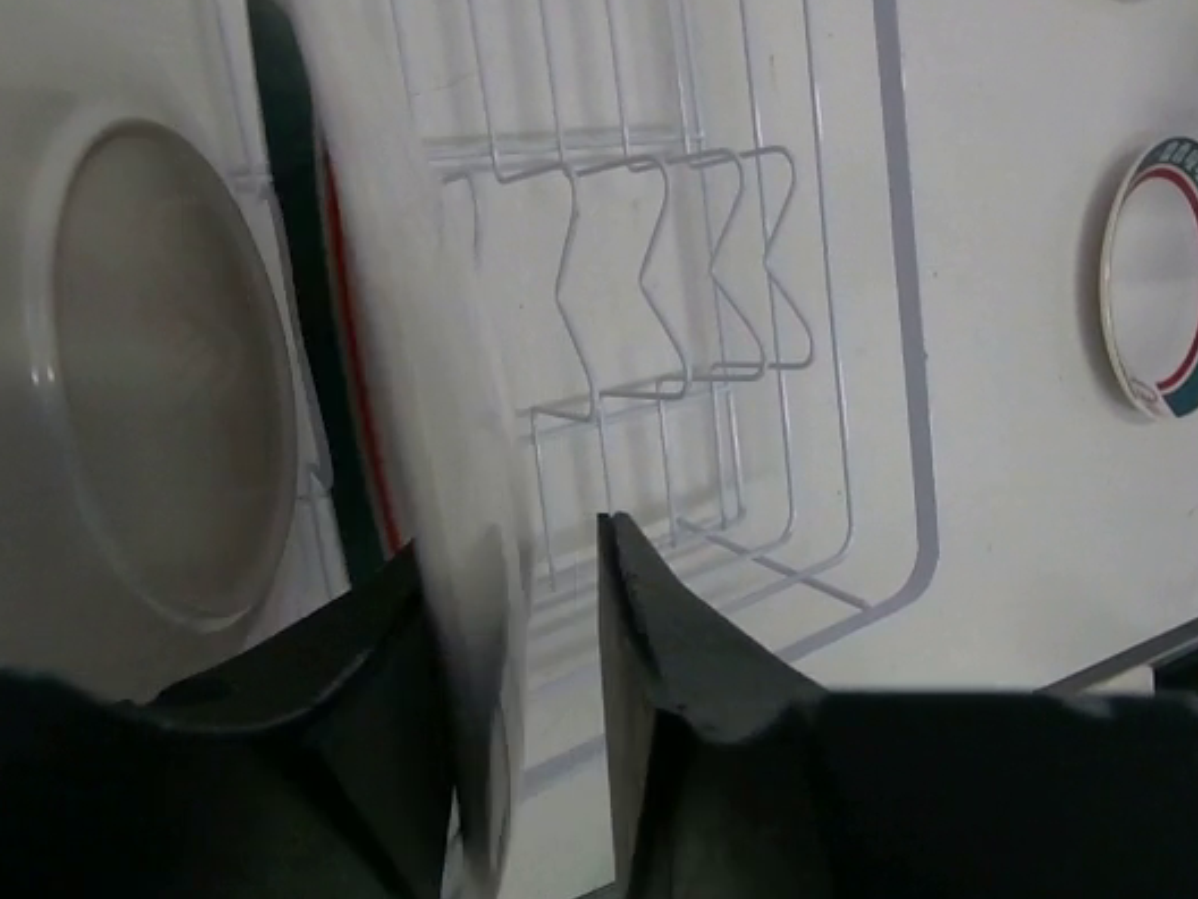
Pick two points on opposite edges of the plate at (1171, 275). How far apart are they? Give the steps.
Real size: about 19.6 cm
Opposite edges: (1171, 139), (1171, 416)
Apparent size = 416 - 139 = 277 px
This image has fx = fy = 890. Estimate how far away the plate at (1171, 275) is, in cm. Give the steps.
Depth = focal length * real size / apparent size = 890 * 19.6 / 277 = 63.0 cm
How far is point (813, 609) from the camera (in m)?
0.47
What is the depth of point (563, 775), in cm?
39.4
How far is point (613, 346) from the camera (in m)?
0.39
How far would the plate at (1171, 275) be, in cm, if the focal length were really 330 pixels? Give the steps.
Depth = focal length * real size / apparent size = 330 * 19.6 / 277 = 23.4 cm
